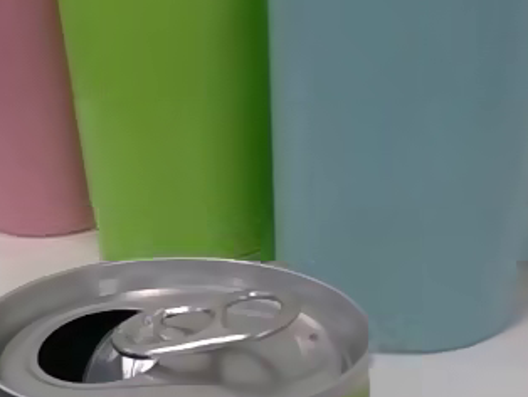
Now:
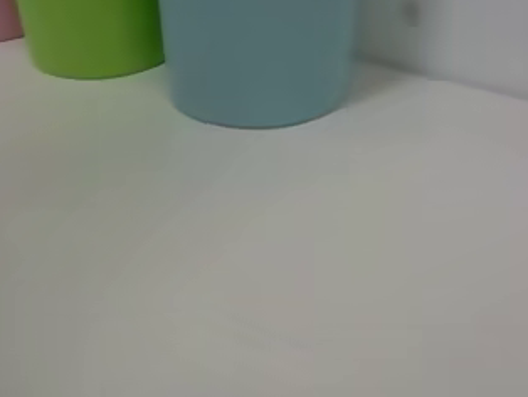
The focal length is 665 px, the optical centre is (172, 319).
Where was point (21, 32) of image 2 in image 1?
[92, 224]
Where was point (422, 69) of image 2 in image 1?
out of view
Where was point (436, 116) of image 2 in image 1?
out of view
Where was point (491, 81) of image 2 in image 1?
out of view
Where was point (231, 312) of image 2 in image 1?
out of view
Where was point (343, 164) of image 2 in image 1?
out of view
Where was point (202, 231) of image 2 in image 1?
out of view
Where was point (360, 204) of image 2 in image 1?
out of view
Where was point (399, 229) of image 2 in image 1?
out of view
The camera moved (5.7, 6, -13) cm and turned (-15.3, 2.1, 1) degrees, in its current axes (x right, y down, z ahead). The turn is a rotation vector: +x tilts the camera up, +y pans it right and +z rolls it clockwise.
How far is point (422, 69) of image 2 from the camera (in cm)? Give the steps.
Match in image 1: out of view, so can't triangulate
Estimated depth ~ 55.0 cm
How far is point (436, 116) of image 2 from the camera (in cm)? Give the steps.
Match in image 1: out of view, so can't triangulate
Estimated depth ~ 49.8 cm
